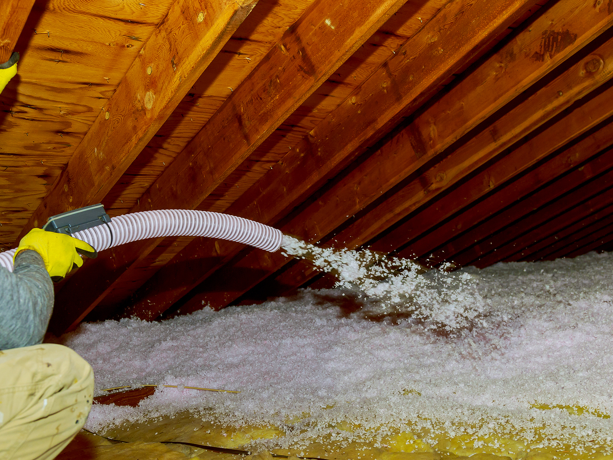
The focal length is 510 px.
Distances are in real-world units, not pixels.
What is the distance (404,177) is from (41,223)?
150cm

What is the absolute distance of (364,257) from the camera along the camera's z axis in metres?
3.31

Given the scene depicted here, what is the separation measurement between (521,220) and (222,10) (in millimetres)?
2965

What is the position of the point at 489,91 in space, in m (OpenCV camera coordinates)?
(0.64, -0.48, 1.77)

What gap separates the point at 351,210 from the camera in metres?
2.41

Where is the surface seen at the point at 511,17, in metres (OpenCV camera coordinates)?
(0.56, -0.58, 1.39)

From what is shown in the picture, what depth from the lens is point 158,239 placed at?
7.69ft

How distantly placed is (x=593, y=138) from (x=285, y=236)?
63.3 inches

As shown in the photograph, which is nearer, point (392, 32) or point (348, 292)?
point (392, 32)

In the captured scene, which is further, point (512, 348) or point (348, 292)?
point (348, 292)

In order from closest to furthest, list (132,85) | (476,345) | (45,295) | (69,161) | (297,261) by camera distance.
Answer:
1. (45,295)
2. (132,85)
3. (69,161)
4. (476,345)
5. (297,261)

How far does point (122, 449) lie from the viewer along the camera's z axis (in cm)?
176

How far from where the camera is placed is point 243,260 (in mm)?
3051

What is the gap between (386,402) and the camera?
1822 millimetres

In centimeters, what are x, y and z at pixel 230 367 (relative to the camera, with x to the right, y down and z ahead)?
(-36, 66, 244)

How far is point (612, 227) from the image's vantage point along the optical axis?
157 inches

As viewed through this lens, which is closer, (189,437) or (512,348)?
(189,437)

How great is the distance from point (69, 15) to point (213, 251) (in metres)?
1.56

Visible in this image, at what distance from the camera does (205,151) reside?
1915 mm

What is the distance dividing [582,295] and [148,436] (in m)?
2.22

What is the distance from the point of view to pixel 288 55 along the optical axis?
5.02ft

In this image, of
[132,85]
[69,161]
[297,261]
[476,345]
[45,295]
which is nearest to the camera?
[45,295]

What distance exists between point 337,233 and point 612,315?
1.40 meters
